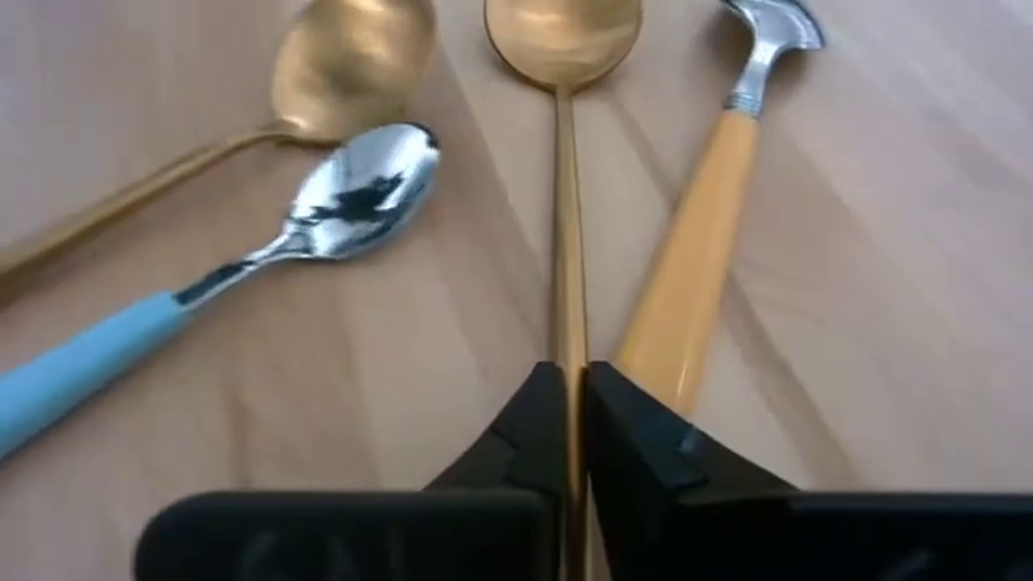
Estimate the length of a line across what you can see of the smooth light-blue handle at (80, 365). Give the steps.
Actual size ≈ 1.1 cm
Endpoints: (65, 344), (97, 389)
Size in the image = sqrt((97 - 65)^2 + (389 - 344)^2) = 55 px
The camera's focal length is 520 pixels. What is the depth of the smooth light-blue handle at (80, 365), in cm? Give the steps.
Distance from the camera = focal length * actual size / size in the image = 520 * 1.1 / 55 = 10.4 cm
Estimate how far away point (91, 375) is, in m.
0.102
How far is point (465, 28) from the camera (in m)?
0.168
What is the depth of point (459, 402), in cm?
11.0
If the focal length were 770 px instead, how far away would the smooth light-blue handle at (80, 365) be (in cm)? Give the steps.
Distance from the camera = focal length * actual size / size in the image = 770 * 1.1 / 55 = 15.4 cm
